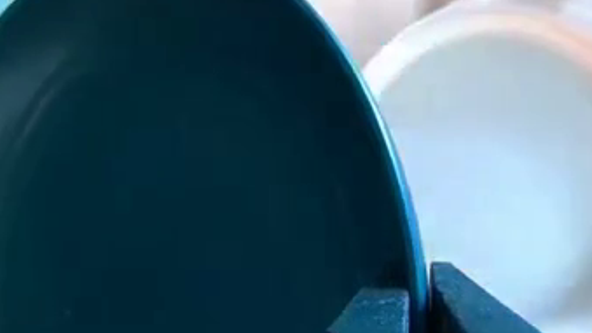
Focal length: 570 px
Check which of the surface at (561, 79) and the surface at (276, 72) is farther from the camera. That would be the surface at (561, 79).
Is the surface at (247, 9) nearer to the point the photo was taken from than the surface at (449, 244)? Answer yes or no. Yes
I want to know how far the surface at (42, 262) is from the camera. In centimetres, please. Somewhere near 17 centimeters.
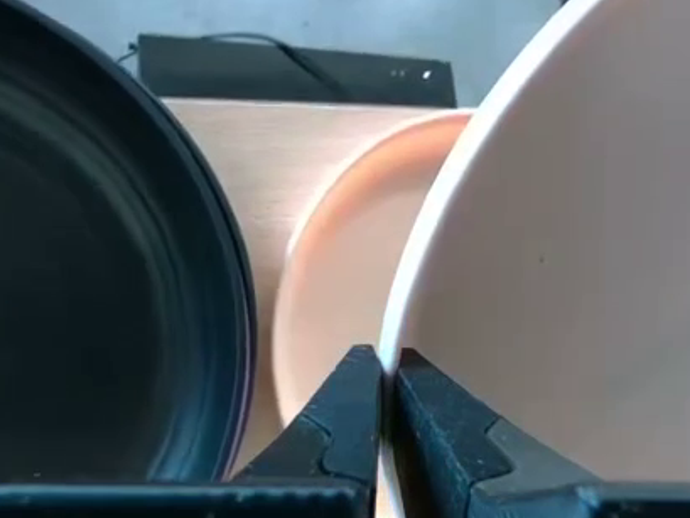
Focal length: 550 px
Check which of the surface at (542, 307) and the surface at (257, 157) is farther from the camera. That would be the surface at (257, 157).
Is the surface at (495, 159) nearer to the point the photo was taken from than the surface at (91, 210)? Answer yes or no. Yes
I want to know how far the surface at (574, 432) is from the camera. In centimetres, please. Somewhere near 13 centimeters.
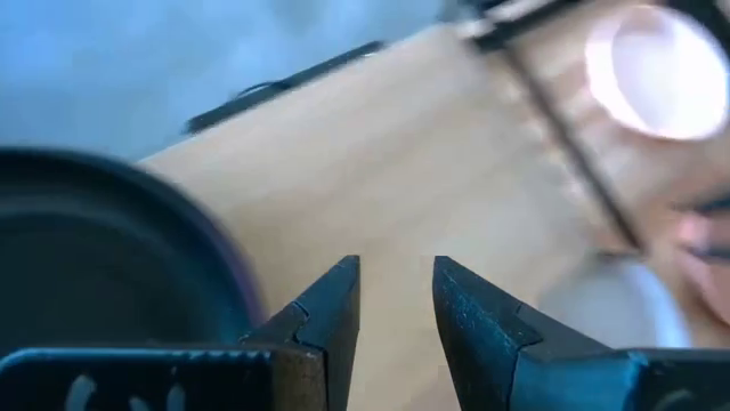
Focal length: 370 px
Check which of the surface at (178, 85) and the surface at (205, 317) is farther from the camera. That would be the surface at (178, 85).
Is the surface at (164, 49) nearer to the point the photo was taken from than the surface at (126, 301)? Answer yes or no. No
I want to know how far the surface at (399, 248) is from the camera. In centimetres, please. Somewhere near 23 centimeters.
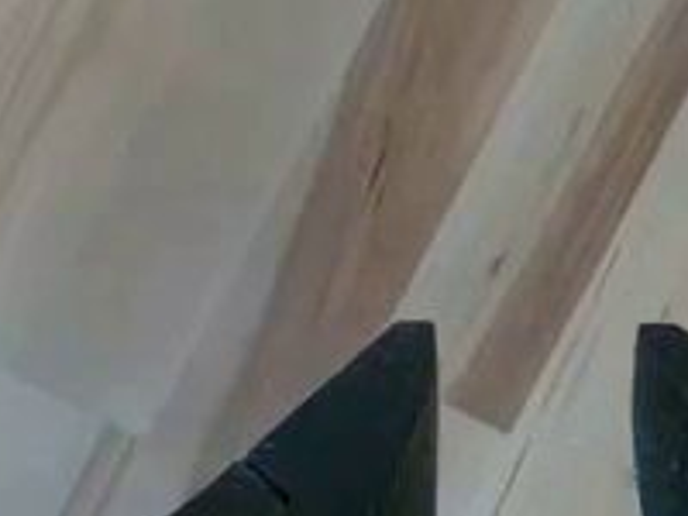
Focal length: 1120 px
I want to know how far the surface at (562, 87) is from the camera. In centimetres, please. Somewhere near 31 centimeters.
